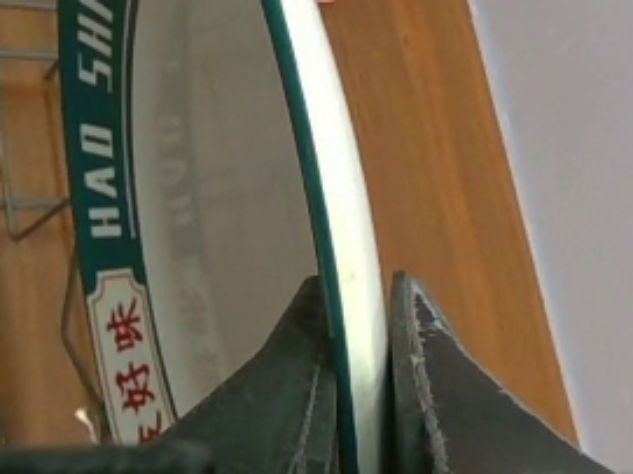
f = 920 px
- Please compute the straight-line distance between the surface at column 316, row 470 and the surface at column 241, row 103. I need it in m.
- 0.135 metres
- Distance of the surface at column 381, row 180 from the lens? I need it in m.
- 0.481 metres
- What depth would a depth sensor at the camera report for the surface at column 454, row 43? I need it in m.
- 0.539 metres
